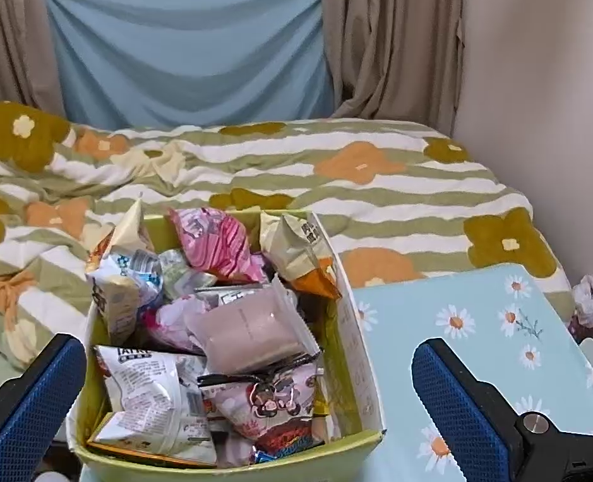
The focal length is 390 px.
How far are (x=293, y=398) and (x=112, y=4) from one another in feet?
5.145

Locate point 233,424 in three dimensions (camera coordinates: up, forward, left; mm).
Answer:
(-154, 299, 49)

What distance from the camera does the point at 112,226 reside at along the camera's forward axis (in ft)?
2.999

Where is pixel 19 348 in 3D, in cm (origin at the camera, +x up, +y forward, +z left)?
(-21.7, 59.5, 52.8)

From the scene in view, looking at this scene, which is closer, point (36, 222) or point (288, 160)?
point (36, 222)

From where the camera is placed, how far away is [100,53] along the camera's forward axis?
1.318 meters

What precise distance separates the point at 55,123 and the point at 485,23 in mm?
1590

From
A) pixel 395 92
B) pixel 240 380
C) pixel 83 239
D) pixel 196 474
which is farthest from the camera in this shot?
pixel 395 92

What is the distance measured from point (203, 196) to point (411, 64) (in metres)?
1.041

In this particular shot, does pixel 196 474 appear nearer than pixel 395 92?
Yes

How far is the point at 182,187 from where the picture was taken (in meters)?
1.077

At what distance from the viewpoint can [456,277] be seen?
58.2 centimetres

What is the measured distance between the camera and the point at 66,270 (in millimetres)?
710

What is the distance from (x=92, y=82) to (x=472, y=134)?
63.55 inches

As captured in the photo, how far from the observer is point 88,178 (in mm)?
1013

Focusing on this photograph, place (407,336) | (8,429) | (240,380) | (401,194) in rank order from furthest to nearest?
(401,194)
(407,336)
(240,380)
(8,429)

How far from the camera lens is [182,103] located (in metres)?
1.559

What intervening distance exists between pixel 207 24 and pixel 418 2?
861mm

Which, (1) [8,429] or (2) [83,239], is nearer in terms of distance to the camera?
(1) [8,429]

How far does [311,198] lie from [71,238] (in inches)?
24.12

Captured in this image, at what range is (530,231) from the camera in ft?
3.047

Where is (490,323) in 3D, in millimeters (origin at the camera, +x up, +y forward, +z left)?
(-120, 511, -285)

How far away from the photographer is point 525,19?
3.306 ft
